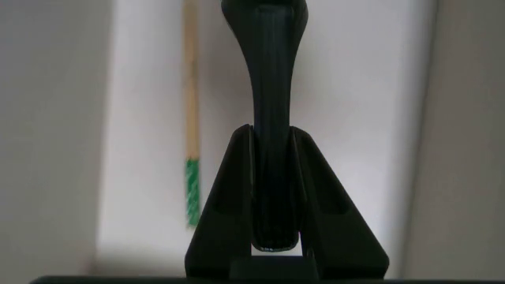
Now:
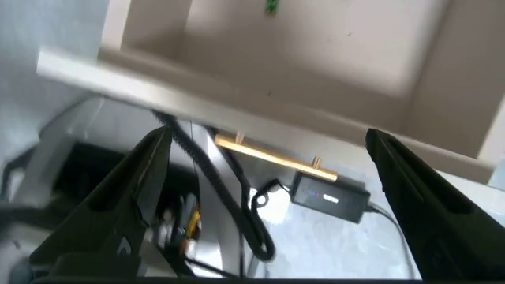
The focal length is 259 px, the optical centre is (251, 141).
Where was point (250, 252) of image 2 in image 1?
out of view
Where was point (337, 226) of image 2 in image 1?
out of view
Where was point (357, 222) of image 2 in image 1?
out of view
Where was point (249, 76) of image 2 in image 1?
out of view
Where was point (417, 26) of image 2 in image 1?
[392, 207]
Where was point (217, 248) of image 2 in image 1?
out of view
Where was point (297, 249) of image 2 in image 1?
out of view
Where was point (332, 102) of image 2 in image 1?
out of view
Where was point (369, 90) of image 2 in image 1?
out of view
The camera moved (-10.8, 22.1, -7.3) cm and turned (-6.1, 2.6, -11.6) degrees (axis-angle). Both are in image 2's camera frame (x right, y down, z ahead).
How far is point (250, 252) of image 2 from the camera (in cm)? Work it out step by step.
Match in image 1: out of view, so can't triangulate
Estimated depth ≈ 57.9 cm
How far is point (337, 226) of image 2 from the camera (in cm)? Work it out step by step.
Match in image 1: out of view, so can't triangulate
Estimated depth ≈ 77.0 cm
